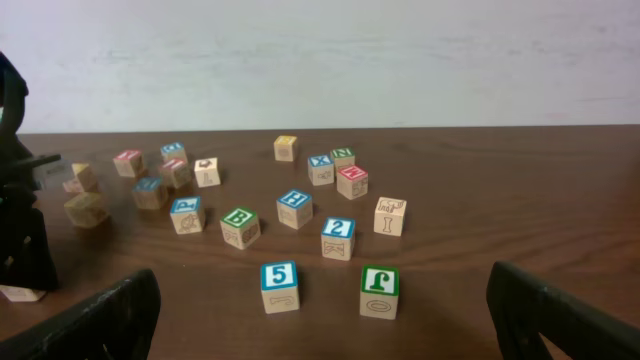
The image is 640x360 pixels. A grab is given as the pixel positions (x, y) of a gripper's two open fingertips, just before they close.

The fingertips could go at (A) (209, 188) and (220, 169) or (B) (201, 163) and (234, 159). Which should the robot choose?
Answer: A

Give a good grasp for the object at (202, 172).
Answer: [[191, 181], [228, 175]]

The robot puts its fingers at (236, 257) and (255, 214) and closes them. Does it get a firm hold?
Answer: Yes

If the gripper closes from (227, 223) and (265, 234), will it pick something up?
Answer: Yes

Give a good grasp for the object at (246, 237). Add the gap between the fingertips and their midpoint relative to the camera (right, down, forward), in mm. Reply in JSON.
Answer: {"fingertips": [[224, 249], [260, 219]], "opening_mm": 58, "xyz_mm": [-81, 61, 359]}

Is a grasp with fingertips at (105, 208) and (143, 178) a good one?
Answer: No

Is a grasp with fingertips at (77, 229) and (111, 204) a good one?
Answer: Yes

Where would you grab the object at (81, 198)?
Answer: [[67, 229], [109, 203]]

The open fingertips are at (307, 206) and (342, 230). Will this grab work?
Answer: No

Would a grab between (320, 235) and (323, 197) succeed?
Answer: No

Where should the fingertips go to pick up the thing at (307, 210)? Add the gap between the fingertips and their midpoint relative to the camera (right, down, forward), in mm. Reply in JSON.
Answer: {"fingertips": [[274, 224], [314, 204]], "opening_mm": 58, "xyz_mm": [-26, 43, 384]}

